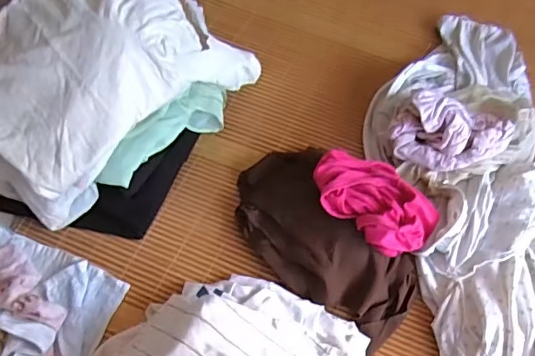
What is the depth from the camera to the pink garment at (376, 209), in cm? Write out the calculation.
Opposite edges: (319, 160), (427, 240)
Actual span across the view ≈ 18.4 cm
Span in pixels = √((427 - 319)² + (240 - 160)²) = 134 px
Focal length ≈ 490 px
Depth = focal length · actual span / span in pixels = 490 · 18.4 / 134 = 67.3 cm
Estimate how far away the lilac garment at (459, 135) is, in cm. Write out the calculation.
Opposite edges: (399, 109), (502, 152)
Actual span across the view ≈ 16.0 cm
Span in pixels = √((502 - 399)² + (152 - 109)²) = 112 px
Depth = focal length · actual span / span in pixels = 490 · 16.0 / 112 = 70.0 cm
